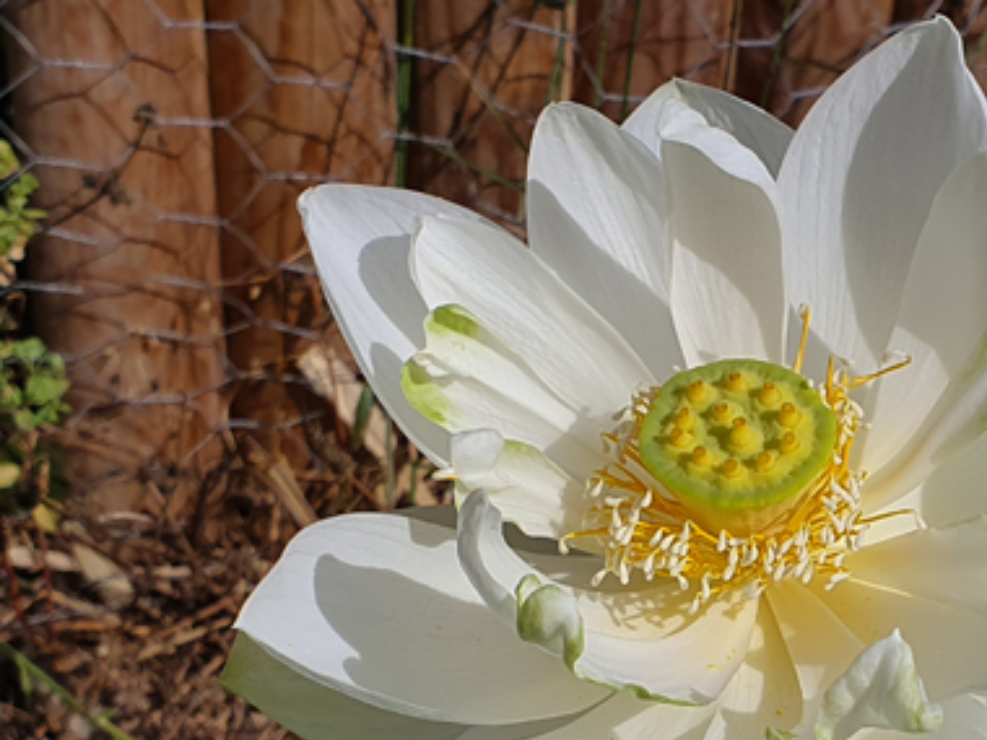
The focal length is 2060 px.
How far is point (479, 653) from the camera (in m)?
0.367
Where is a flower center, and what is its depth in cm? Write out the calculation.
Location: (731, 481)
Edges: (564, 541), (889, 370)
Span in pixels = sqrt((889 - 564)**2 + (541 - 370)**2) = 367 px
Physical span ~ 6.7 cm
Distance from the camera = focal length * physical span / span in pixels = 2060 * 6.7 / 367 = 37.6 cm
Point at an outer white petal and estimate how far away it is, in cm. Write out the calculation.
Location: (401, 627)
Edges: (274, 569), (585, 707)
Span in pixels = sqrt((585 - 274)**2 + (707 - 569)**2) = 340 px
Physical span ~ 6.0 cm
Distance from the camera = focal length * physical span / span in pixels = 2060 * 6.0 / 340 = 36.4 cm
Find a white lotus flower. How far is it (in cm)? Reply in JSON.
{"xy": [754, 520], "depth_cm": 38.3}
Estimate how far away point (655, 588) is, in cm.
38.7
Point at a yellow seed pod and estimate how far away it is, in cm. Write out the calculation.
Location: (738, 442)
Edges: (640, 450), (837, 432)
Span in pixels = sqrt((837 - 640)**2 + (450 - 432)**2) = 198 px
Physical span ~ 3.6 cm
Distance from the camera = focal length * physical span / span in pixels = 2060 * 3.6 / 198 = 37.5 cm
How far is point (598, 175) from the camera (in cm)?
38.5
